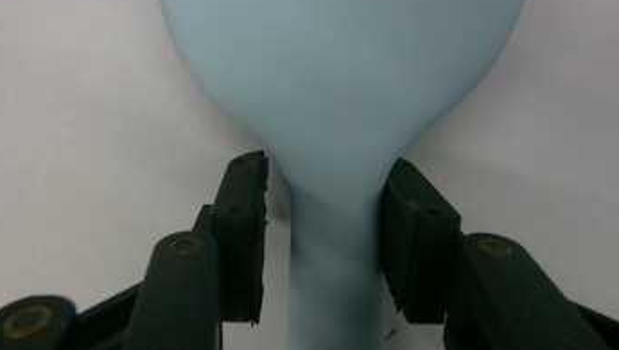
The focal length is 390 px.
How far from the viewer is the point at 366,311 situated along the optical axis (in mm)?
86

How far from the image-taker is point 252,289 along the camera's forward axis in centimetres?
7.1

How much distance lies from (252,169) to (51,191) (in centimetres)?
7.7

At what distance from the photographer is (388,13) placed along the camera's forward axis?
62 millimetres

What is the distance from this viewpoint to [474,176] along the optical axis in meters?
0.109

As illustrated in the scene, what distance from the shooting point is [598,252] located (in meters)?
0.111

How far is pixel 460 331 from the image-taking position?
0.220 feet

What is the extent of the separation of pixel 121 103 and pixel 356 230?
0.080m

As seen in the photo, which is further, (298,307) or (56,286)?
(56,286)

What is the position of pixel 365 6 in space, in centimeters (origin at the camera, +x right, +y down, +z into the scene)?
(0.9, -2.7, 6.2)

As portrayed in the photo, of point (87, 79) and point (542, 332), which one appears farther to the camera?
point (87, 79)

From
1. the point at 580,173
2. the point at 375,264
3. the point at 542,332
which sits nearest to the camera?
the point at 542,332

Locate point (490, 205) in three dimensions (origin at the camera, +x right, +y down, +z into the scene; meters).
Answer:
(0.049, 0.008, 0.110)

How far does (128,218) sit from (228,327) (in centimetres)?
4.7

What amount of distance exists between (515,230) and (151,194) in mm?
105

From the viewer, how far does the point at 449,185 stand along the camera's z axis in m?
0.110

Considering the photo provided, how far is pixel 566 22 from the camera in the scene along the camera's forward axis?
0.100 m

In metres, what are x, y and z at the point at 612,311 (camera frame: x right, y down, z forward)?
(0.083, 0.037, 0.114)

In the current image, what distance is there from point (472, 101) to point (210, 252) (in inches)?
3.15

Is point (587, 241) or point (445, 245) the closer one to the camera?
point (445, 245)

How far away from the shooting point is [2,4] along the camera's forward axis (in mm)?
108

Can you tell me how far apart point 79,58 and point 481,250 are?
0.116m

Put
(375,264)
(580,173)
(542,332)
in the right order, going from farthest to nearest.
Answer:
(580,173) > (375,264) > (542,332)
